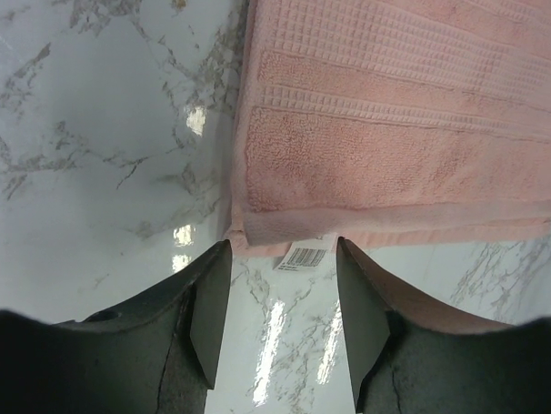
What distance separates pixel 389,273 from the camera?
10.7 centimeters

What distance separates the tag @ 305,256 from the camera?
19.6 centimeters

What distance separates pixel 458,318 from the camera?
7.3 centimeters

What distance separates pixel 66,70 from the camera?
12.0 centimeters

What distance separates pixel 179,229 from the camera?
16.1 centimeters

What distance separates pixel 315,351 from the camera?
24.2 centimeters

